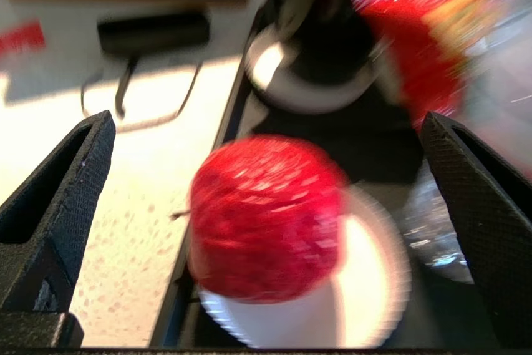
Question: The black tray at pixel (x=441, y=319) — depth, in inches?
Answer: 8.4 inches.

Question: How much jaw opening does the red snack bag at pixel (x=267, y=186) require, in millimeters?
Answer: 68 millimeters.

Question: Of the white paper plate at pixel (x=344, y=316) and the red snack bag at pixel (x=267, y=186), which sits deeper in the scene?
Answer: The white paper plate.

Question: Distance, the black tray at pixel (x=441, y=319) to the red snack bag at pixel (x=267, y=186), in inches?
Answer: 5.0 inches.

